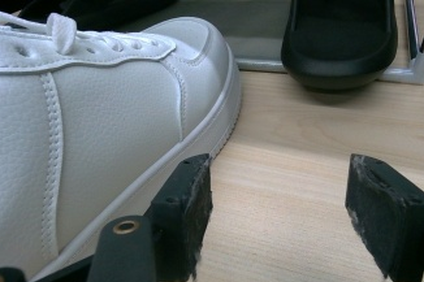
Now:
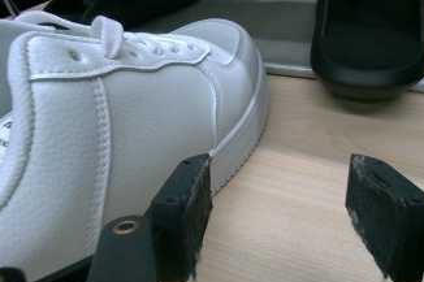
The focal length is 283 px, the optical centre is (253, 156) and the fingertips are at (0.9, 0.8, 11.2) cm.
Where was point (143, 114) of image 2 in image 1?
[99, 108]
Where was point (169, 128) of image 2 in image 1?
[129, 121]
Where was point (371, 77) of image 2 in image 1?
[338, 67]
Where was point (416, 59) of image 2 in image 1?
[382, 48]
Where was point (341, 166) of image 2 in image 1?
[310, 156]
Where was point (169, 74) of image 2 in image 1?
[129, 70]
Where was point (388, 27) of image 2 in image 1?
[357, 20]
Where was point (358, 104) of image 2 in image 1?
[329, 96]
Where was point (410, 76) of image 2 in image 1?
[376, 64]
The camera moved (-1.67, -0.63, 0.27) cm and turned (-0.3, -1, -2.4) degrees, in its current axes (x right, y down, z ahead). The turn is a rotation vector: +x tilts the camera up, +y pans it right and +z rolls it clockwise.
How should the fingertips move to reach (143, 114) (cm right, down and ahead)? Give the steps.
Match in image 1: (99, 108)
Lens distortion: small
Without the rotation = (99, 108) rotated by (0.3, 1, 2.4) degrees = (107, 101)
Disparity in x = 107 - 143 = -36 px
Pixels from centre = 107 - 253 = -146 px
Depth = (focal length × move right - pixels from centre × move ahead) / disparity = (283 × (-1.67) - (-146) × 0.27) / (-36) = (-472.61 - (-39.42)) / (-36) = -433.19 / (-36) = 12.0 cm
Right of the camera = (x - centre x) × depth / focal length = (143 - 253) × 12.0 / 283 = -4.7 cm
Down from the camera = (y - centre y) × depth / focal length = (114 - 156) × 12.0 / 283 = -1.8 cm
Offset = (right, down, depth) - fingertips = (-4.7, -1.8, 12.0) - (0.9, 0.8, 11.2) = (-5.6, -2.6, 0.8) cm
Between the fingers? no
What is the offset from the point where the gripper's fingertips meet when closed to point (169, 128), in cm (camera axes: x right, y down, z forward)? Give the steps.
Match in image 1: (129, 121)
Lens distortion: small
Without the rotation = (129, 121) rotated by (0.3, 1, 2.4) degrees = (136, 115)
Disparity in x = 136 - 169 = -33 px
Pixels from centre = 136 - 253 = -117 px
Depth = (focal length × move right - pixels from centre × move ahead) / disparity = (283 × (-1.67) - (-117) × 0.27) / (-33) = (-472.61 - (-31.59)) / (-33) = -441.02 / (-33) = 13.4 cm
Right of the camera = (x - centre x) × depth / focal length = (169 - 253) × 13.4 / 283 = -4.0 cm
Down from the camera = (y - centre y) × depth / focal length = (128 - 156) × 13.4 / 283 = -1.3 cm
Offset = (right, down, depth) - fingertips = (-4.0, -1.3, 13.4) - (0.9, 0.8, 11.2) = (-4.9, -2.1, 2.2) cm
Between the fingers? no
